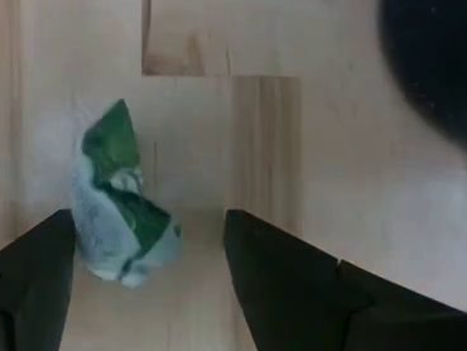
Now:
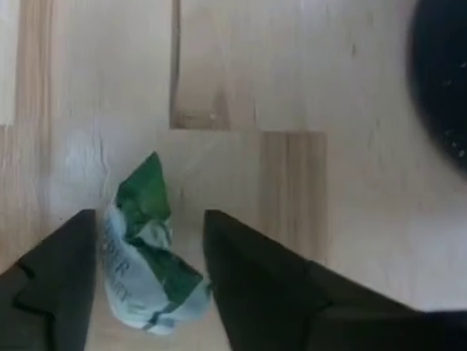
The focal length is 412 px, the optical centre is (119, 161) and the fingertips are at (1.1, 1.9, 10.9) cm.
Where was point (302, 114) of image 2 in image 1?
[275, 59]
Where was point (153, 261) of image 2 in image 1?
[122, 206]
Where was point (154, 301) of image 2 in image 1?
[125, 247]
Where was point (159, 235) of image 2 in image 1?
[129, 182]
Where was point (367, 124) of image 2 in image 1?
[341, 68]
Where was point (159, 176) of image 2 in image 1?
[128, 123]
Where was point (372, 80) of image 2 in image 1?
[345, 25]
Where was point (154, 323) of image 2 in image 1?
[127, 272]
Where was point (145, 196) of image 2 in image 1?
[114, 143]
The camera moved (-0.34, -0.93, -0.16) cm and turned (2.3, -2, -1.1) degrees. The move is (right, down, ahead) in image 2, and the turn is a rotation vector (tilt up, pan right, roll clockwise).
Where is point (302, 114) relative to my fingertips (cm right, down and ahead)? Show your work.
Match in image 1: (275, 59)
Lens distortion: small
Without the rotation = (275, 59) rotated by (-2.3, 2, 1.1) degrees = (292, 78)
Parallax in y = 78 - 114 = -36 px
Pixels from centre = 78 - 161 = -83 px
Depth = (focal length * move down - pixels from centre * move ahead) / parallax = (412 * (-0.93) - (-83) * (-0.16)) / (-36) = (-383.16 - 13.28) / (-36) = -396.44 / (-36) = 11.0 cm
Right of the camera = (x - centre x) * depth / focal length = (302 - 119) * 11.0 / 412 = 4.9 cm
Down from the camera = (y - centre y) * depth / focal length = (114 - 161) * 11.0 / 412 = -1.3 cm
Offset = (right, down, depth) - fingertips = (4.9, -1.3, 11.0) - (1.1, 1.9, 10.9) = (3.8, -3.2, 0.1) cm
Between the fingers? no
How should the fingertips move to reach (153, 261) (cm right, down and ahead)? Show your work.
Match in image 1: (122, 206)
Lens distortion: small
Without the rotation = (122, 206) rotated by (-2.3, 2, 1.1) degrees = (135, 223)
Parallax in y = 223 - 261 = -38 px
Pixels from centre = 223 - 161 = 62 px
Depth = (focal length * move down - pixels from centre * move ahead) / parallax = (412 * (-0.93) - 62 * (-0.16)) / (-38) = (-383.16 - (-9.92)) / (-38) = -373.24 / (-38) = 9.8 cm
Right of the camera = (x - centre x) * depth / focal length = (153 - 119) * 9.8 / 412 = 0.8 cm
Down from the camera = (y - centre y) * depth / focal length = (261 - 161) * 9.8 / 412 = 2.4 cm
Offset = (right, down, depth) - fingertips = (0.8, 2.4, 9.8) - (1.1, 1.9, 10.9) = (-0.3, 0.5, -1.1) cm
Between the fingers? yes
